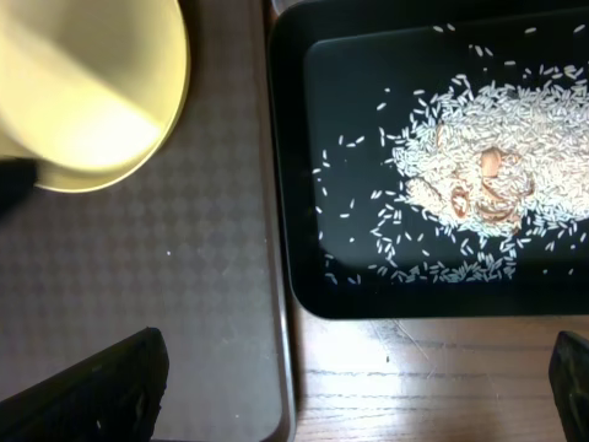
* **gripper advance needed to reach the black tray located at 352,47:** 21.0 centimeters
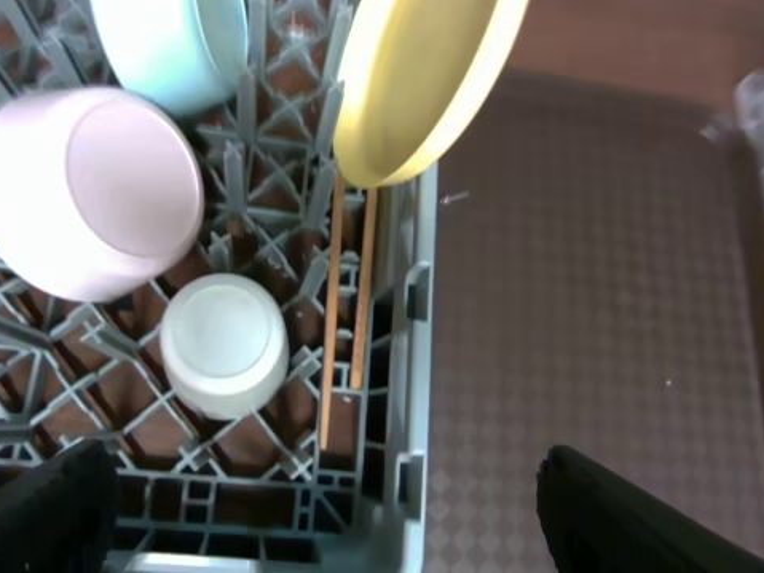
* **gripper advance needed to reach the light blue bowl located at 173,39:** 23.2 centimeters
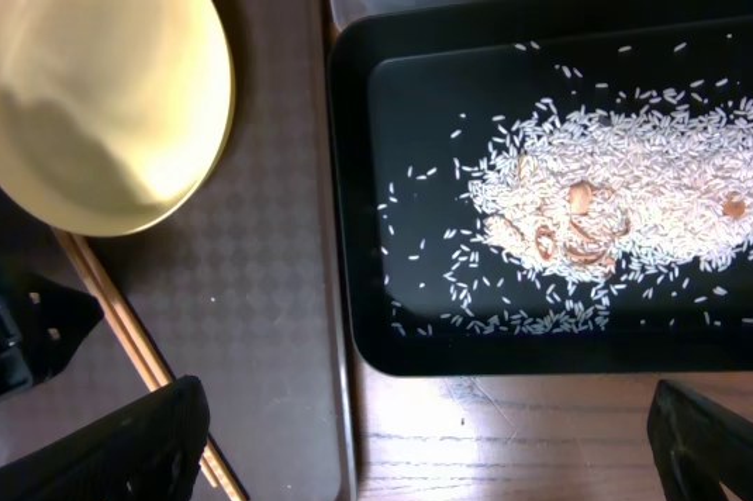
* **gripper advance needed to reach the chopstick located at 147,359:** 17.9 centimeters
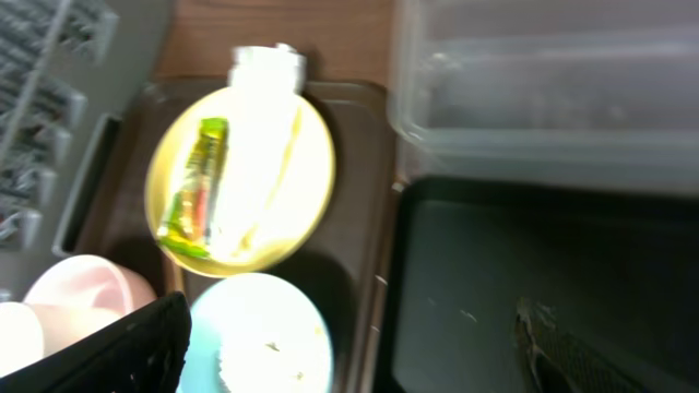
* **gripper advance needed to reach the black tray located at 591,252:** 14.4 centimeters
